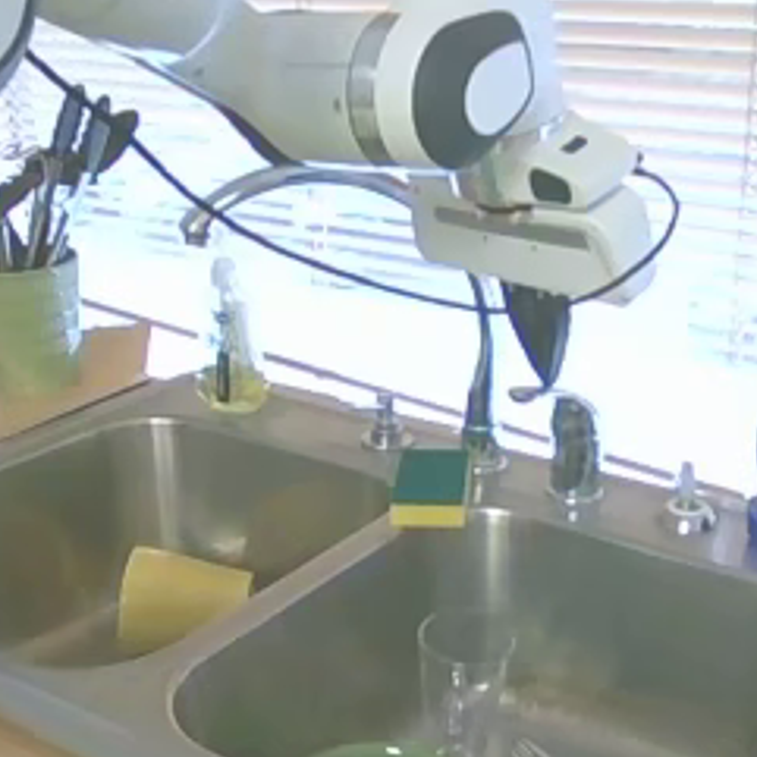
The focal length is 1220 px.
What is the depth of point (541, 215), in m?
0.81
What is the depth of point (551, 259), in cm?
84.3
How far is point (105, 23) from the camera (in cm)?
51.9
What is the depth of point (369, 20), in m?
0.72
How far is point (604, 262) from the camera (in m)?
0.80
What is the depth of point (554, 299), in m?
0.88
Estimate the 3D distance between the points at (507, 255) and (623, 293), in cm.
10.2
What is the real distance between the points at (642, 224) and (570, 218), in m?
0.05
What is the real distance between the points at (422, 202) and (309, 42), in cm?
19.6
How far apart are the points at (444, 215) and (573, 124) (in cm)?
12.6
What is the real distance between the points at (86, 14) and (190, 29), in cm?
4.6
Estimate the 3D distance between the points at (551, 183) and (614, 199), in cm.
4.7
